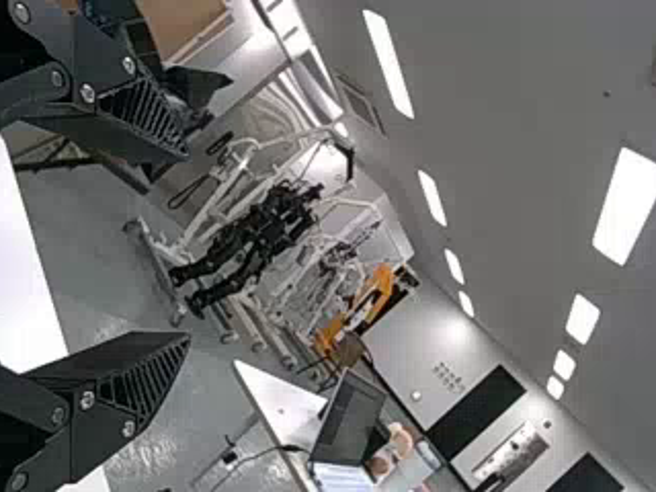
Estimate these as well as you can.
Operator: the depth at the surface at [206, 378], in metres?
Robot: 2.870 metres
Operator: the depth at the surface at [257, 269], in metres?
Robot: 3.561 metres
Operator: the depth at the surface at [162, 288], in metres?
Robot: 3.285 metres
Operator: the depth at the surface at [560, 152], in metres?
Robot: 2.999 metres
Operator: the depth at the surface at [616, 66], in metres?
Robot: 2.149 metres
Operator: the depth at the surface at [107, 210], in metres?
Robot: 3.615 metres
